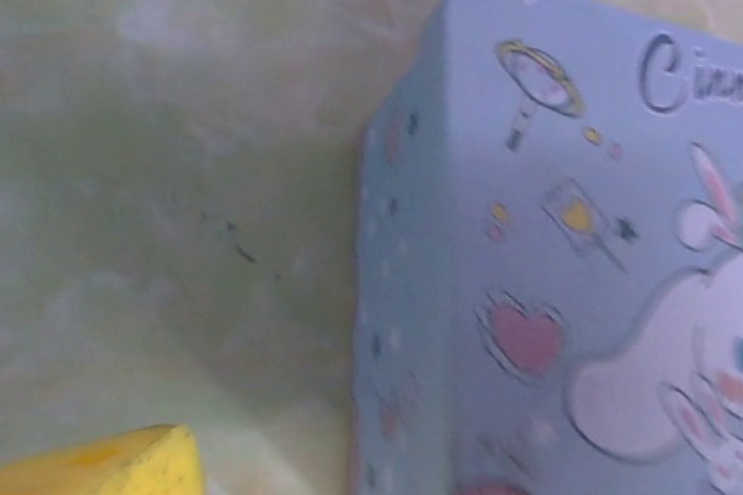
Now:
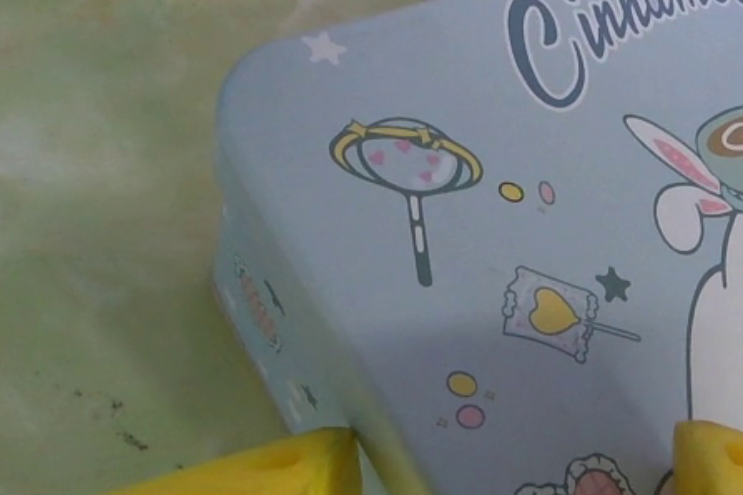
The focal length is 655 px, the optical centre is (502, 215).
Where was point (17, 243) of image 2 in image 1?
[154, 96]
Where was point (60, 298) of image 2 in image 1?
[188, 142]
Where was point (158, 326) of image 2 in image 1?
[260, 172]
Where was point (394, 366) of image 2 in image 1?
[478, 181]
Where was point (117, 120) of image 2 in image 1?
[224, 6]
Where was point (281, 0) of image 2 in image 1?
out of view
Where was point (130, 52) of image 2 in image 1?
out of view
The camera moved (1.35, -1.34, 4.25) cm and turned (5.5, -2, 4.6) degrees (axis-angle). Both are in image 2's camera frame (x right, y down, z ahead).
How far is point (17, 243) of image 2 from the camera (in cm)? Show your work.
Match in image 1: (154, 96)
Lens distortion: small
With the camera's turn undone = (154, 96) rotated by (-5.5, 2, -4.6) degrees = (181, 188)
Shift in x = 181 - 17 = 164 px
Pixels from centre = 181 - 502 = -321 px
Depth = (focal length * move right - pixels from centre * move ahead) / shift = (655 * 1.35 - (-321) * 4.25) / 164 = (884.25 - (-1364.25)) / 164 = 2248.5 / 164 = 13.7 cm
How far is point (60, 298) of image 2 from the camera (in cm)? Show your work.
Match in image 1: (188, 142)
Lens distortion: small
With the camera's turn undone = (188, 142) rotated by (-5.5, 2, -4.6) degrees = (215, 230)
Shift in x = 215 - 60 = 155 px
Pixels from centre = 215 - 502 = -287 px
Depth = (focal length * move right - pixels from centre * move ahead) / shift = (655 * 1.35 - (-287) * 4.25) / 155 = (884.25 - (-1219.75)) / 155 = 2104 / 155 = 13.6 cm
